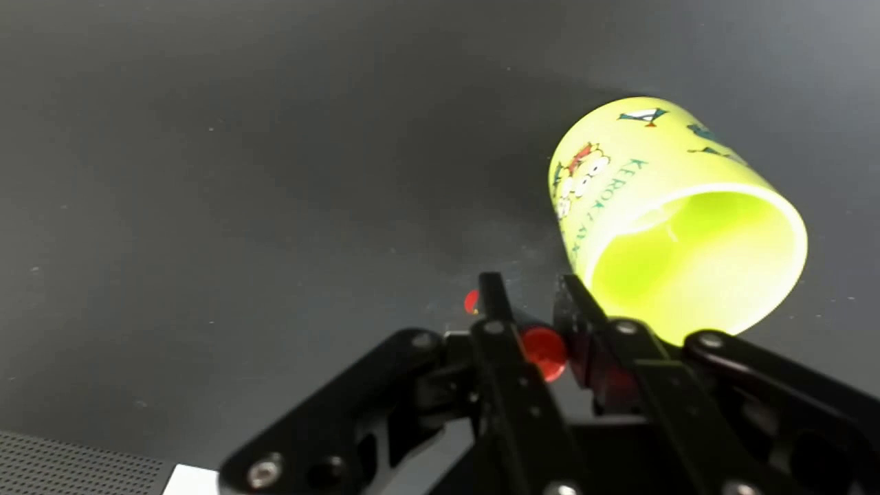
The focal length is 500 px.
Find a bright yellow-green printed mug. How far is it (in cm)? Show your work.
Pixel: (633, 161)
Edges: (564, 135), (763, 317)
Span in the image = sqrt((763 - 564)^2 + (317 - 135)^2) = 270 px
Actual span ≈ 12.7 cm
Depth = focal length * actual span / span in the image = 500 * 12.7 / 270 = 23.5 cm
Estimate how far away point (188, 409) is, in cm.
42.4
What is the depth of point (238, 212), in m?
0.306
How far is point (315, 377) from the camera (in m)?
0.398
